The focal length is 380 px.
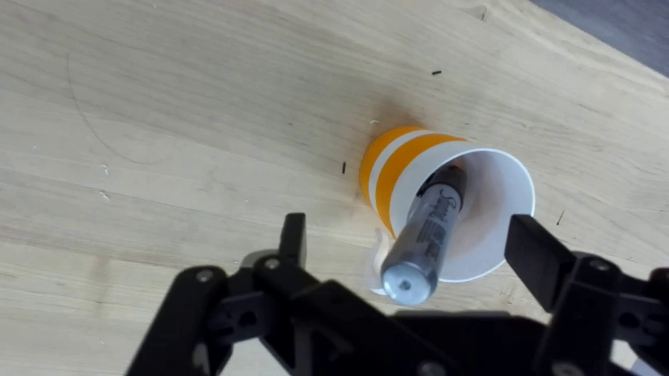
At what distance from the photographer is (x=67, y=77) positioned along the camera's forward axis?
0.200m

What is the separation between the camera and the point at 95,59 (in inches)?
7.88

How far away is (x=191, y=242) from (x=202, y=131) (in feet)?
0.233

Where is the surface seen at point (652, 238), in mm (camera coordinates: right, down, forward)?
(289, 45, 352)

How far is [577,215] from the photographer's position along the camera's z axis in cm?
32.0

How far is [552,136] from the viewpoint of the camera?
288 mm

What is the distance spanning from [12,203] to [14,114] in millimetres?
50

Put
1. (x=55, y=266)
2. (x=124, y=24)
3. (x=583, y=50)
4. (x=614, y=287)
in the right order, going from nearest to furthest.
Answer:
(x=614, y=287), (x=124, y=24), (x=55, y=266), (x=583, y=50)

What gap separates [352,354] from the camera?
7.8 cm

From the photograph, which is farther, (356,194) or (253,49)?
(356,194)

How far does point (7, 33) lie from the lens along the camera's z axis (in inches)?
7.39

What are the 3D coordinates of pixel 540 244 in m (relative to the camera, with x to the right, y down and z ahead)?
(0.072, 0.020, 0.136)

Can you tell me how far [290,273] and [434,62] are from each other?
0.189 meters

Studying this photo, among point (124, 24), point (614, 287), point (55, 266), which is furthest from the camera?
point (55, 266)

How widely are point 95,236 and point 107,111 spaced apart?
0.076 meters

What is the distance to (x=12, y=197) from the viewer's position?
21.0cm

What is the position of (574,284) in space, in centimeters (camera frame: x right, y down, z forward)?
(6.2, 2.5, 10.1)

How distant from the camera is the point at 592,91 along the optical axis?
0.285 metres

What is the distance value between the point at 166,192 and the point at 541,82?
26.3 cm

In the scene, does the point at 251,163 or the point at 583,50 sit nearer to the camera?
the point at 251,163

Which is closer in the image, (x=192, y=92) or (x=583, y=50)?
(x=192, y=92)

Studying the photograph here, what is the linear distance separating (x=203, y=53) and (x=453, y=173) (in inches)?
6.35

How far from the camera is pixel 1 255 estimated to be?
21.8 cm
